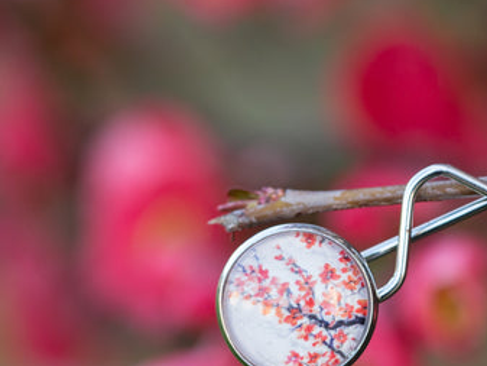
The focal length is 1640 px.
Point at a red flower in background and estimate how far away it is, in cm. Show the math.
Location: (153, 219)
Opposite edges: (148, 106), (159, 329)
Span in pixels = √((159 − 148)² + (329 − 106)²) = 223 px
Actual span ≈ 3.8 cm
Depth = focal length × actual span / span in pixels = 1640 × 3.8 / 223 = 27.9 cm
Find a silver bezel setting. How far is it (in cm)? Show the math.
Location: (253, 245)
Opposite edges: (217, 291), (376, 310)
Span in pixels = √((376 − 217)² + (310 − 291)²) = 160 px
Actual span ≈ 1.7 cm
Depth = focal length × actual span / span in pixels = 1640 × 1.7 / 160 = 17.4 cm
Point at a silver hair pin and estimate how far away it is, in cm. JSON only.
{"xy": [334, 284], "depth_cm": 17.0}
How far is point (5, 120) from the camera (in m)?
0.37
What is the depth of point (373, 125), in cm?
28.3
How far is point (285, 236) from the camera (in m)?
0.17
